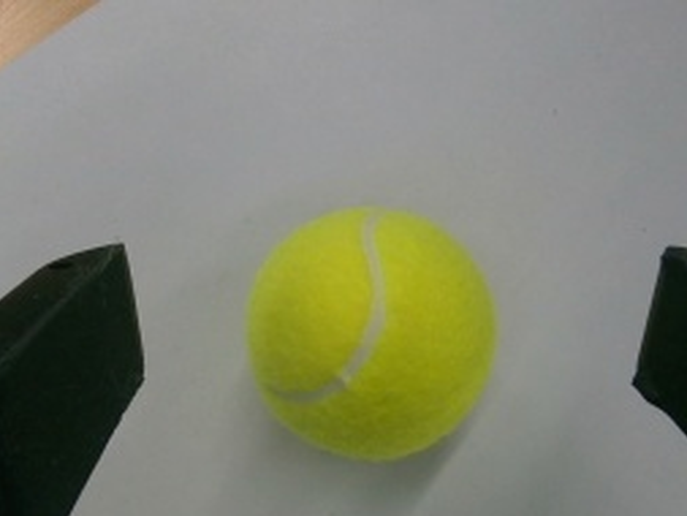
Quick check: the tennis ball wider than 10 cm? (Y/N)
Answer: N.
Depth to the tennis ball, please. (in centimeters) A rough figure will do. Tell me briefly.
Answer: Looking through the camera, the tennis ball is about 13 cm away.
